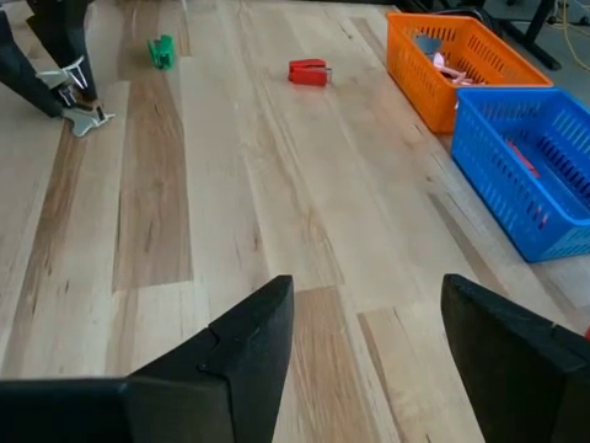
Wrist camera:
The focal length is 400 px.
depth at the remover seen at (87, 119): 0.321 m
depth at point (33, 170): 0.292 m
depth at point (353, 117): 0.373 m
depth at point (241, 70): 0.414 m
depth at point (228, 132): 0.341 m
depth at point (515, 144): 0.354 m
